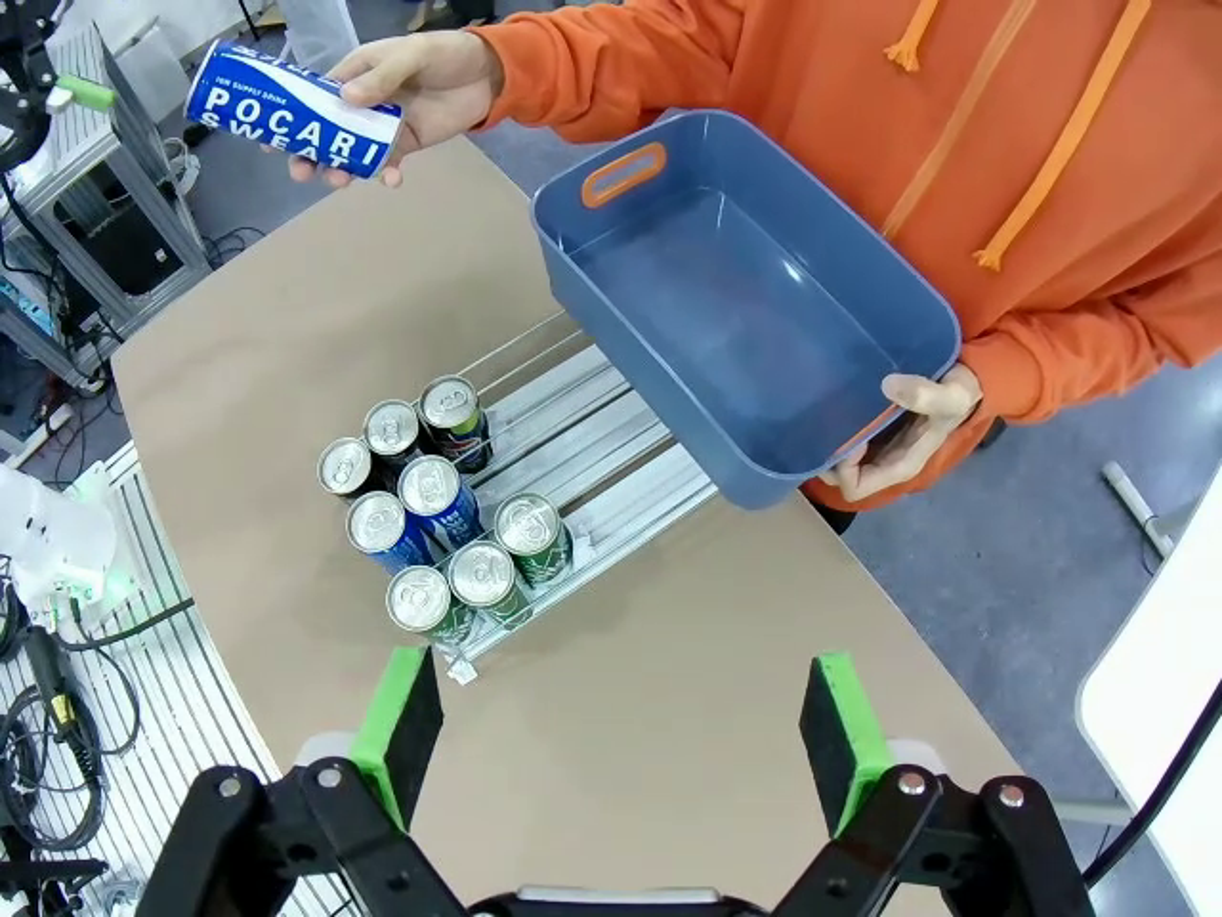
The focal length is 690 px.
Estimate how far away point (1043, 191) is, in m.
0.35
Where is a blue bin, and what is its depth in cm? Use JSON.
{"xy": [757, 314], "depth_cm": 52.4}
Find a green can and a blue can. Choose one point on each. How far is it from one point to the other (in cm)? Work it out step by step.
Green can: at (422, 602), depth ~ 51.0 cm
Blue can: at (434, 495), depth ~ 54.1 cm
Difference across the image ~ 8.2 cm
Depth difference = 54.1 - 51.0 = 3.1 cm
Distance = sqrt(difference across the image**2 + depth difference**2) = sqrt(8.2**2 + 3.1**2) = 8.8 cm
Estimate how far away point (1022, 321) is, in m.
0.45
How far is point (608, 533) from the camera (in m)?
0.67
